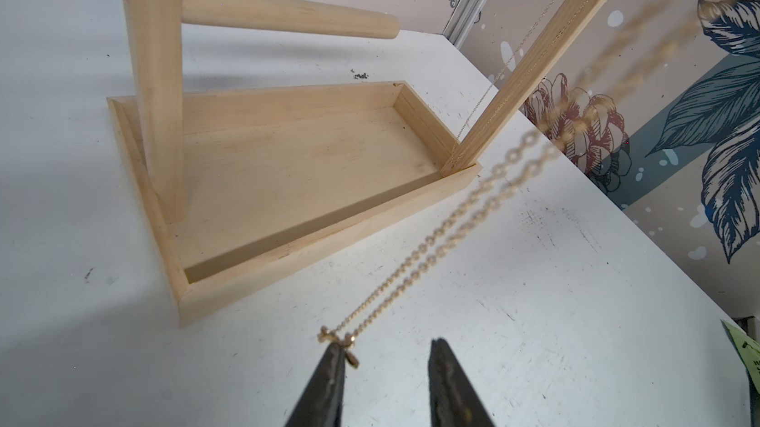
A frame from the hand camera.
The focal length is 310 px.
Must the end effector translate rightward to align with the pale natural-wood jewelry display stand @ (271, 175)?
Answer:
no
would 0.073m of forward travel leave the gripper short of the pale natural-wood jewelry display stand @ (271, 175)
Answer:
yes
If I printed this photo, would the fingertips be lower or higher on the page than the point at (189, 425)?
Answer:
higher
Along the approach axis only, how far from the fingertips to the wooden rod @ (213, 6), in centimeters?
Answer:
8.5cm
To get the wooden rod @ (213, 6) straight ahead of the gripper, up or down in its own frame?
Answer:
up
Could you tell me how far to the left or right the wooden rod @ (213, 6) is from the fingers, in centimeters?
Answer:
7.3cm left
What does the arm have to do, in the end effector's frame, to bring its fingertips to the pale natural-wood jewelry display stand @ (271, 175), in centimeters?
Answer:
10.0cm left, 3.0cm down and 17.8cm forward
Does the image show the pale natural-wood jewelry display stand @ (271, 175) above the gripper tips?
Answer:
yes
